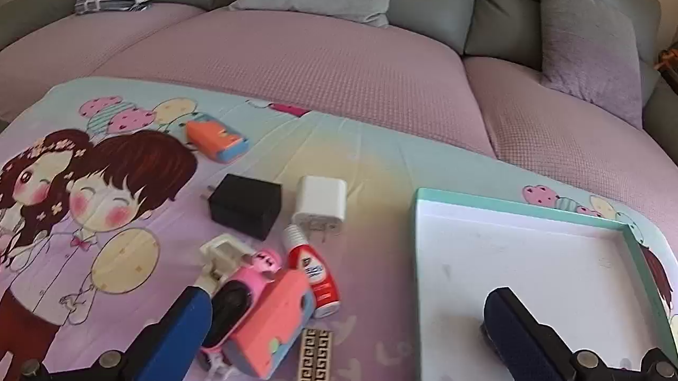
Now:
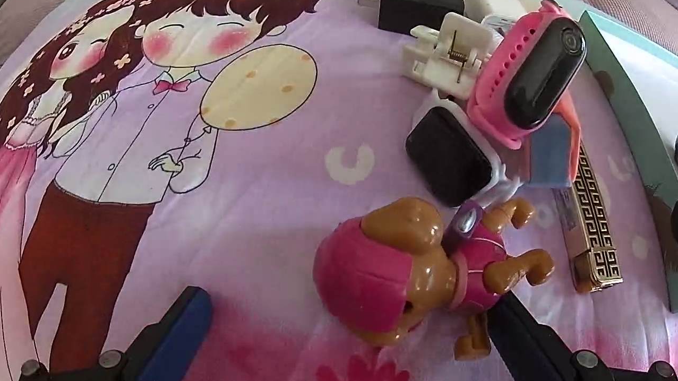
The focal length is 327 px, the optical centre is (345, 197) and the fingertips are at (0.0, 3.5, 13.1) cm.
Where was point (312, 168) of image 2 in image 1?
[135, 329]
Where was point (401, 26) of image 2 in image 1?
[224, 222]
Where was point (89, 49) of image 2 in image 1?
[39, 185]
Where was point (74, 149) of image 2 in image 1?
[22, 269]
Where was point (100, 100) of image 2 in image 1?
[41, 236]
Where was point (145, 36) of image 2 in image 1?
[72, 193]
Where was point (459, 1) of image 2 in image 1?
[271, 203]
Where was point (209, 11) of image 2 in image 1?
[113, 182]
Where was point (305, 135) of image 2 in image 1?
[138, 305]
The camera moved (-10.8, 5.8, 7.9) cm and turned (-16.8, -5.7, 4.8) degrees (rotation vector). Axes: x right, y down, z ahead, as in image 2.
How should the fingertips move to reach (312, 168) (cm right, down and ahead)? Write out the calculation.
In image 1: (135, 329)
Lens distortion: too large to triangulate
Estimated depth ≈ 13.8 cm
Right of the camera = (x − centre x) × depth / focal length = (312 − 345) × 13.8 / 327 = -1.4 cm
Down from the camera = (y − centre y) × depth / focal length = (168 − 197) × 13.8 / 327 = -1.2 cm
From the fingertips = (right, down, depth) − fingertips = (-1.4, -1.2, 13.8) − (0.0, 3.5, 13.1) = (-1.4, -4.7, 0.7) cm
Would closing now pinch that exact spot? no
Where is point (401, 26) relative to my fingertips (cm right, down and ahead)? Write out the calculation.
In image 1: (224, 222)
Lens distortion: too large to triangulate
Estimated depth ≈ 18.0 cm
Right of the camera ≈ 3.4 cm
Down from the camera ≈ -10.6 cm
From the fingertips = (right, down, depth) − fingertips = (3.4, -10.6, 18.0) − (0.0, 3.5, 13.1) = (3.4, -14.1, 4.9) cm
Would closing now pinch that exact spot? no
